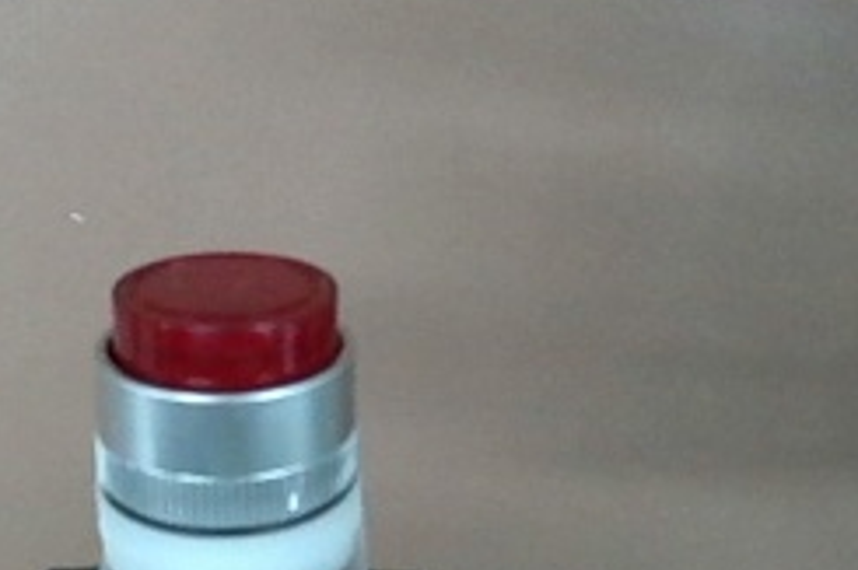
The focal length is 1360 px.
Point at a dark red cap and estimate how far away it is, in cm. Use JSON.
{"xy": [201, 319], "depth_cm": 13.2}
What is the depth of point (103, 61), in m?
0.343
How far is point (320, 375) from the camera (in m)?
0.134
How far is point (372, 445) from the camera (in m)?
0.372
